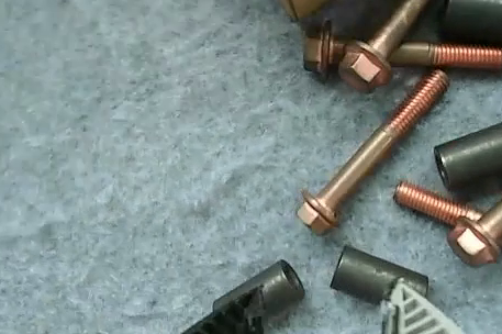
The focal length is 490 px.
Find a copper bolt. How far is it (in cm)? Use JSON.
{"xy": [319, 214], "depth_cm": 18.4}
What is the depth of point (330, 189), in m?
0.19
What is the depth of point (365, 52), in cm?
16.5
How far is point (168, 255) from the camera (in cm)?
21.3
